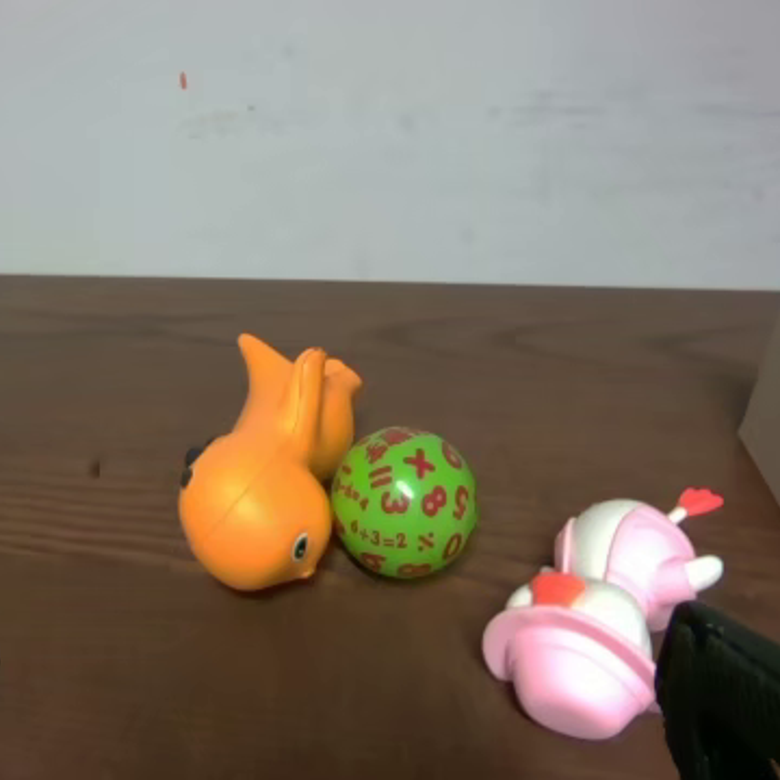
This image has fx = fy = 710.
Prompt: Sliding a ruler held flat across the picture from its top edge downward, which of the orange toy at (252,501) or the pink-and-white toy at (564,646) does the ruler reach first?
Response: The orange toy.

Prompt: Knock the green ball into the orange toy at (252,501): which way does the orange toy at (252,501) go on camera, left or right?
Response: Left.

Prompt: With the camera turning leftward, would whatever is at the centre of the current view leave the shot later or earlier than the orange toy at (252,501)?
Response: Earlier.

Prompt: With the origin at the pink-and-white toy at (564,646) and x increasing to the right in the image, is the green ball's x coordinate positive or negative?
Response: Negative.

